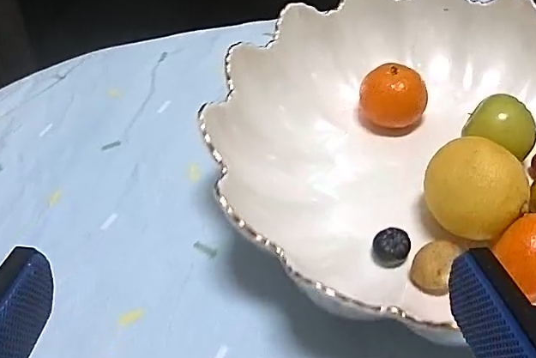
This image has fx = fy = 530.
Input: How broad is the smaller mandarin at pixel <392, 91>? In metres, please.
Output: 0.046 metres
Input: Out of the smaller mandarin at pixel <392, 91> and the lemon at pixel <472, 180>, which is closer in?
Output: The lemon
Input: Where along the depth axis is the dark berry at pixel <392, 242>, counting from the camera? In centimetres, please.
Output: 26.7 centimetres
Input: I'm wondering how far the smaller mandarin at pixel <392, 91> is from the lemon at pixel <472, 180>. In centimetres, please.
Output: 10.2 centimetres
